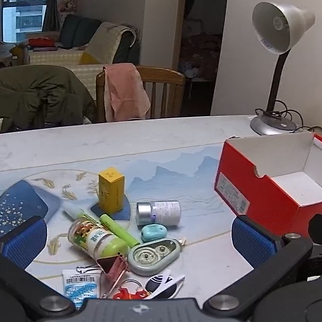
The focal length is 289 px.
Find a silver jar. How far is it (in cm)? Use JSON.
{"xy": [158, 213], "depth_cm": 45.0}
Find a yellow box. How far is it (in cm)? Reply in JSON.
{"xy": [111, 188], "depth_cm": 46.2}
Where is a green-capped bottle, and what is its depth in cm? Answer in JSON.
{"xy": [97, 238], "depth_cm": 37.9}
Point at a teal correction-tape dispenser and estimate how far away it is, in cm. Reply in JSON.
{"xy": [153, 254], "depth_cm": 39.9}
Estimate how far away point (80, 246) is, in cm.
39.0
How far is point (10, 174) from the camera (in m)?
0.567
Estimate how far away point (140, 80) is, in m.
1.391
